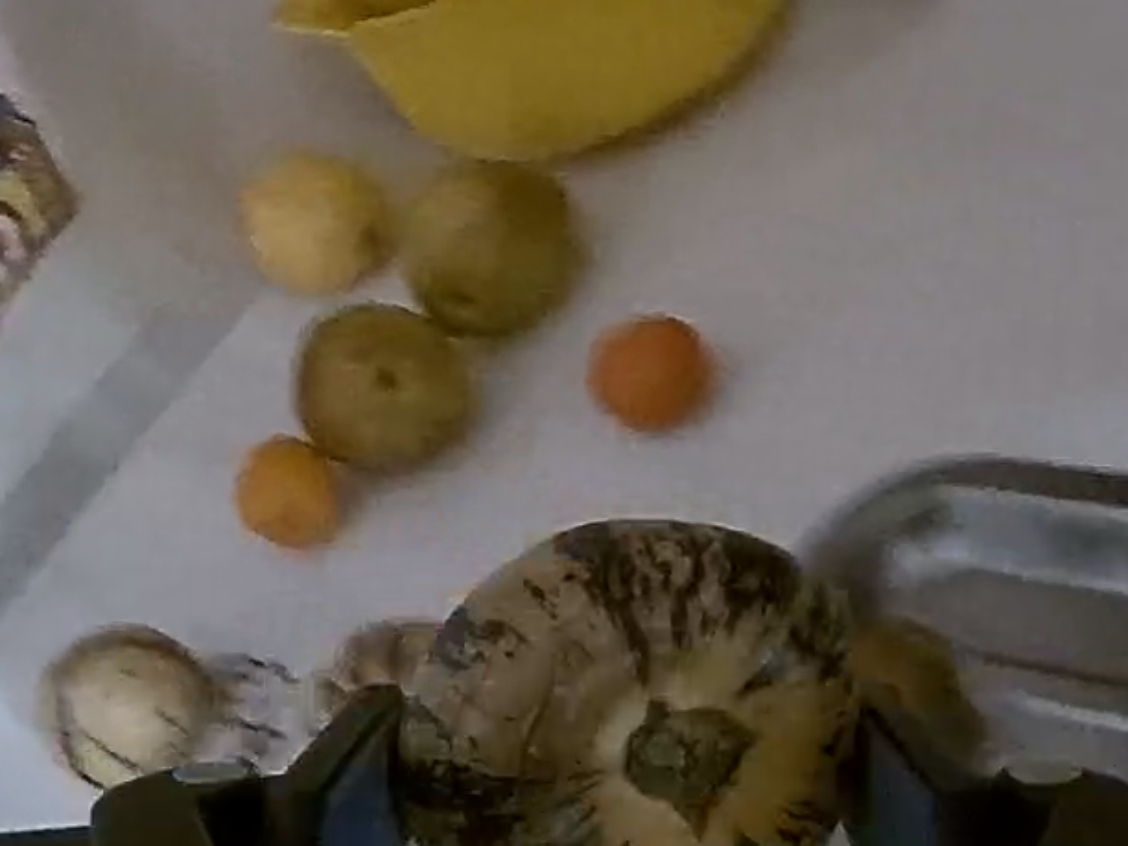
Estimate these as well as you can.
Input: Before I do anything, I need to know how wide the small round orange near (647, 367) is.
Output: 3.5 centimetres
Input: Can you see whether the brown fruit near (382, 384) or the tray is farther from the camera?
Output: The brown fruit
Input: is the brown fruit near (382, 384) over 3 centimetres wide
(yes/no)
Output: Yes
